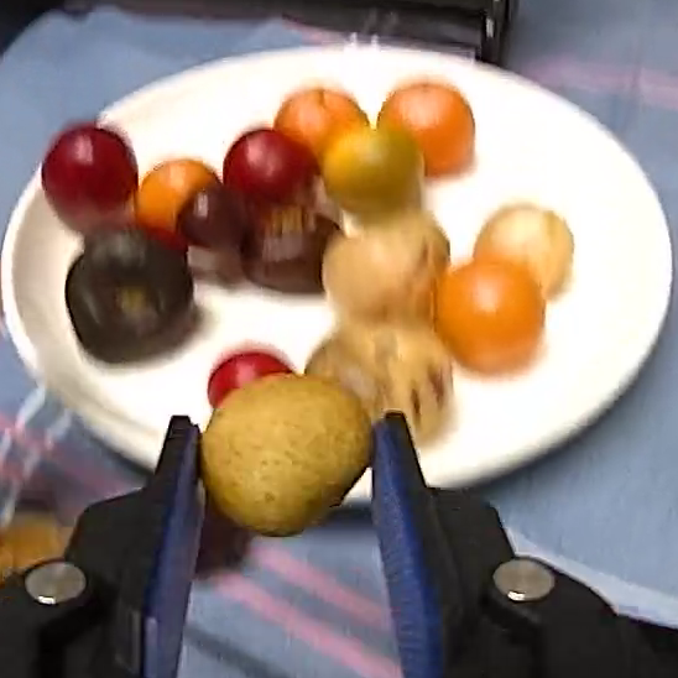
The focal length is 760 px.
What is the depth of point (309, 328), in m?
0.280
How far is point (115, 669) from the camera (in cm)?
6.8
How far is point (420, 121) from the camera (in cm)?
32.8
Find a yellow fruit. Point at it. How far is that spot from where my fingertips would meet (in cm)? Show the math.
Where the fingertips would meet: at (298, 456), depth: about 12.9 cm
Yellow fruit: at (287, 454), depth: about 11.1 cm
Ahead = object depth - fingertip depth = 11.1 - 12.9 = -1.8 cm
Right of the fingertips: about -0.2 cm
Down from the fingertips: about -0.6 cm
Distance = sqrt(ahead^2 + right^2 + down^2) = sqrt((-1.8)^2 + (-0.2)^2 + (-0.6)^2) = 1.9 cm
